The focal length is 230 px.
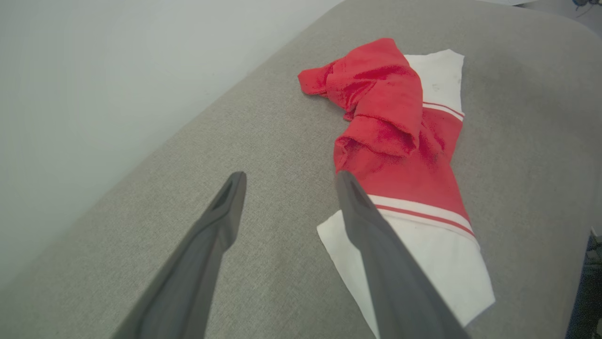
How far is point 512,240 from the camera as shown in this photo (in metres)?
0.20

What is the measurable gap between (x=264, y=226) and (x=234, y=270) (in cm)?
4.9

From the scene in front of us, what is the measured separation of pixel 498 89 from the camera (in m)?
0.29

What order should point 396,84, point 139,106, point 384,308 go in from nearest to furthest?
point 384,308 → point 396,84 → point 139,106

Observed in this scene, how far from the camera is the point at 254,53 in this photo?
1.993 ft

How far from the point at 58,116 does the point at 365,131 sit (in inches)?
19.69

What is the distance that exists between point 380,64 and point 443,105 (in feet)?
0.31

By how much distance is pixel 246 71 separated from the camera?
0.61m

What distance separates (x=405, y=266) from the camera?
0.06m

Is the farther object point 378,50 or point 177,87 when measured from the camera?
point 177,87

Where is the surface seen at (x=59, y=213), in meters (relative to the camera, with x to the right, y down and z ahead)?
(-0.466, 0.097, 0.426)

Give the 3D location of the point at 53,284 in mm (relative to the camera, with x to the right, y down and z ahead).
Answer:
(-303, 150, 266)

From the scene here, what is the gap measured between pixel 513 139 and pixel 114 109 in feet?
2.07

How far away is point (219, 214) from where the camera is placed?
8.1 centimetres

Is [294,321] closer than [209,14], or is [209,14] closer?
[294,321]

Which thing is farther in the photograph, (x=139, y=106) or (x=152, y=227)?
(x=139, y=106)

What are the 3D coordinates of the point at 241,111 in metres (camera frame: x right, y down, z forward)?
(-0.092, -0.084, 0.373)

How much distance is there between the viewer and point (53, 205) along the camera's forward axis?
41.4 cm

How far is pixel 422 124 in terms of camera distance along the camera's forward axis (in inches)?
9.63

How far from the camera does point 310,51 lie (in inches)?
17.26

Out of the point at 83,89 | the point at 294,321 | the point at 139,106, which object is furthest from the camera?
the point at 139,106

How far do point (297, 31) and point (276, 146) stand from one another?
527 millimetres

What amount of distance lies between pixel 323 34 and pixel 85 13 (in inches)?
16.26
